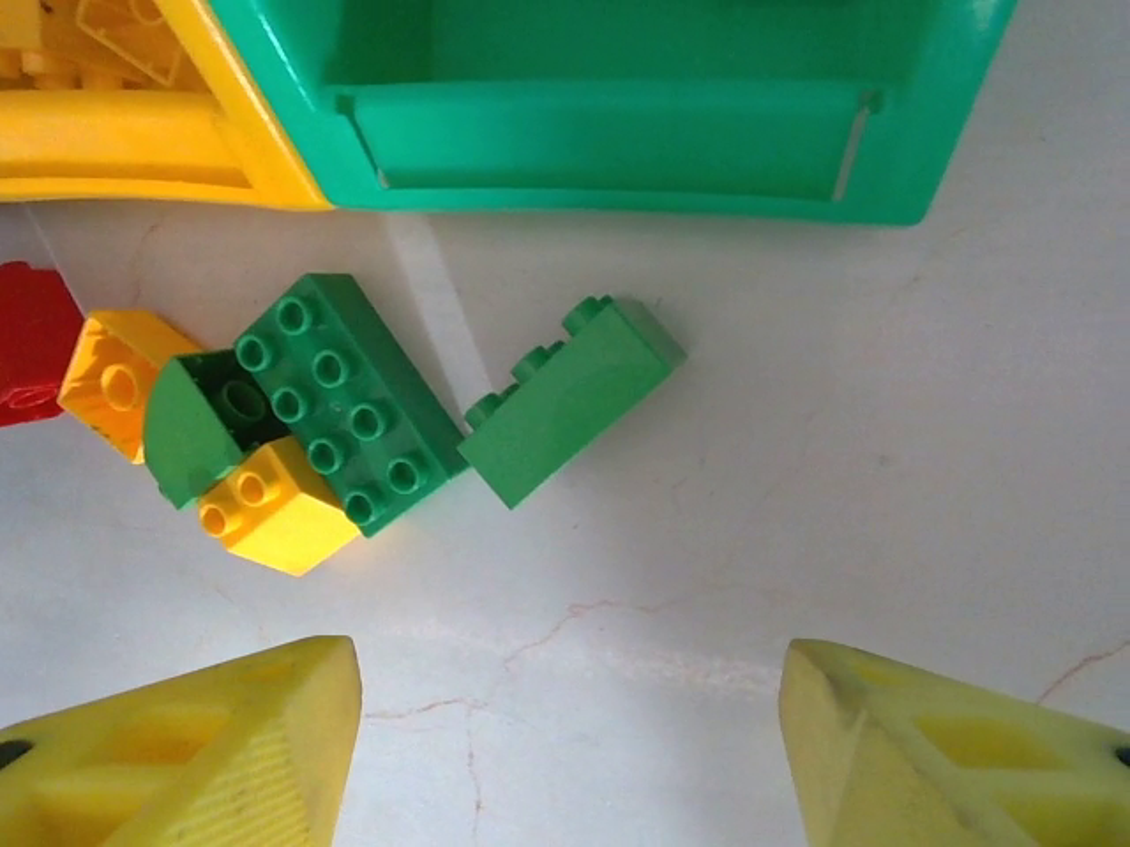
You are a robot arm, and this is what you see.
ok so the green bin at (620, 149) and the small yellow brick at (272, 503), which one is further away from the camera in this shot small yellow brick
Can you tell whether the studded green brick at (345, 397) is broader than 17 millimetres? yes
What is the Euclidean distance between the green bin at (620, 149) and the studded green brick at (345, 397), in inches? 3.6
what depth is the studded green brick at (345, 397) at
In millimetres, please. 175
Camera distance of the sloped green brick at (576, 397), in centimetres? 14.6
